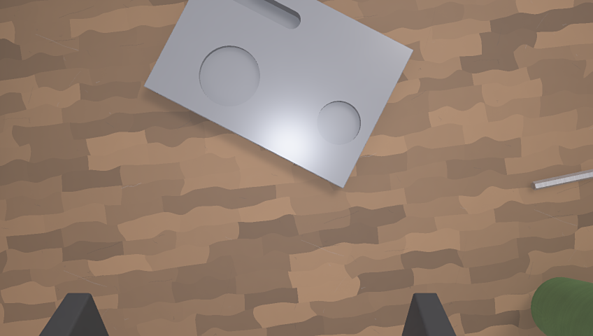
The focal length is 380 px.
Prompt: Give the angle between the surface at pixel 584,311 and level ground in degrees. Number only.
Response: 83

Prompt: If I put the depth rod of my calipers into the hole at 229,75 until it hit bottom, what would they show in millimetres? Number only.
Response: 4

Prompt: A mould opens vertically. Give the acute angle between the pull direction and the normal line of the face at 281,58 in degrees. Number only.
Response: 0

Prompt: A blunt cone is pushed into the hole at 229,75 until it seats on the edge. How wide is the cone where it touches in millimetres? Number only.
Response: 49

